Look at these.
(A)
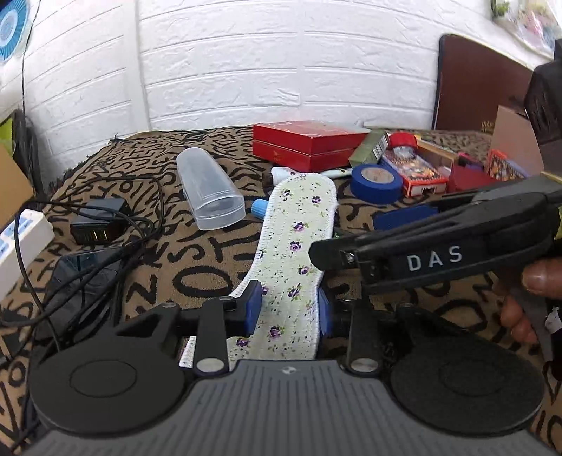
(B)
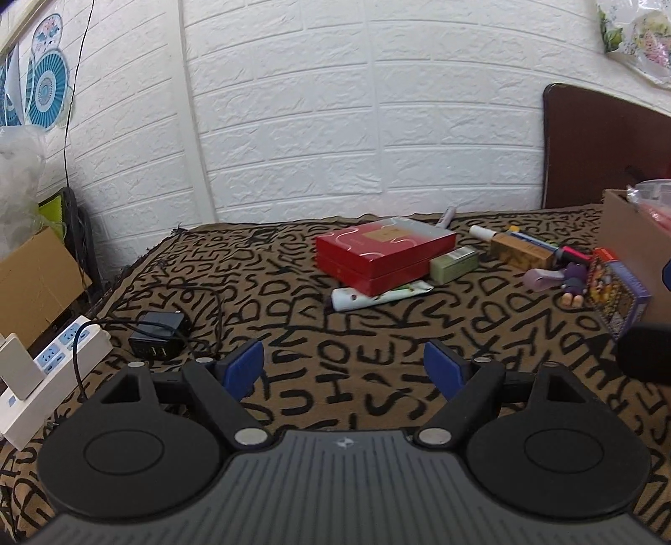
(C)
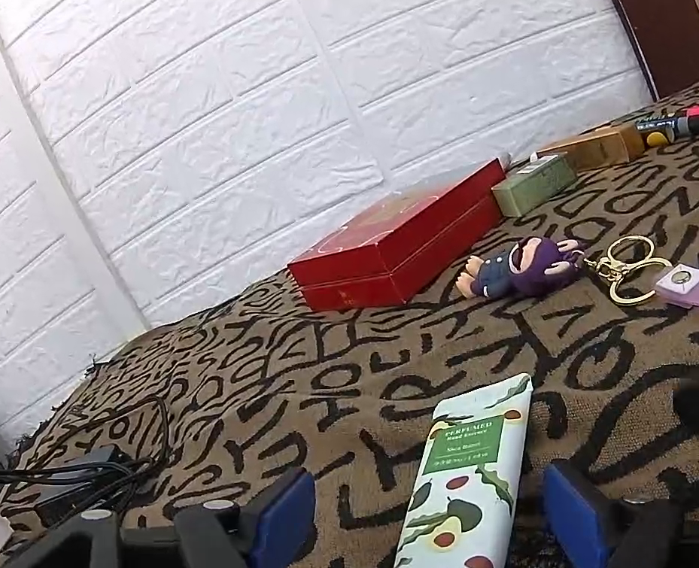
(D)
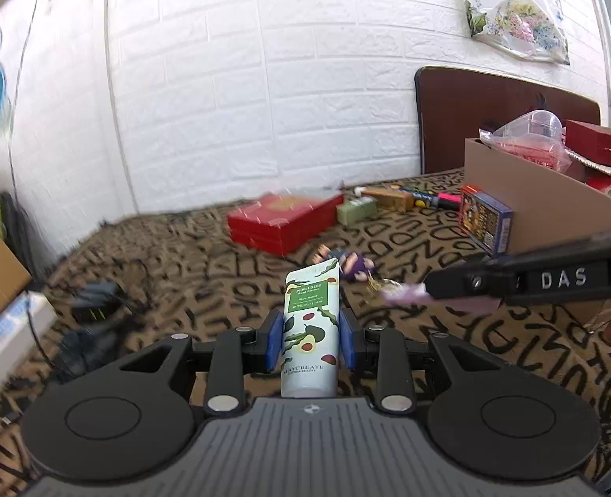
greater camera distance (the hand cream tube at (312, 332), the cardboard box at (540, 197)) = The cardboard box.
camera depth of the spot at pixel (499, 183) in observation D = 26.7 cm.
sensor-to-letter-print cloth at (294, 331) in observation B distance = 28.5 cm.
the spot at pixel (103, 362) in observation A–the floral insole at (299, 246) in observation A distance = 11.3 cm.
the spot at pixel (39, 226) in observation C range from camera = 50.2 cm.
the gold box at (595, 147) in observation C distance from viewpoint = 36.0 cm.
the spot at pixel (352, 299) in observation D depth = 26.2 cm.
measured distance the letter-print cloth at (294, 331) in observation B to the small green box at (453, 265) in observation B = 16.9 cm.
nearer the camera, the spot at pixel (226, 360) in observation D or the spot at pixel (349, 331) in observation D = The spot at pixel (226, 360) in observation D.
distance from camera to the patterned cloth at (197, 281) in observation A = 14.6 cm.
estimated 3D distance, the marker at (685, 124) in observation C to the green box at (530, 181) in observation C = 12.6 cm.
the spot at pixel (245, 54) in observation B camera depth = 34.8 cm.
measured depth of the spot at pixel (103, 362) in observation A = 5.2 cm.
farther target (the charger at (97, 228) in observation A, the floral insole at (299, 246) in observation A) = The charger.
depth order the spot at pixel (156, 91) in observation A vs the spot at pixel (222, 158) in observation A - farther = The spot at pixel (156, 91) in observation A.
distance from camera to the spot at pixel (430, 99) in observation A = 42.8 cm.
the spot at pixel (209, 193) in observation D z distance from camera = 51.2 cm.
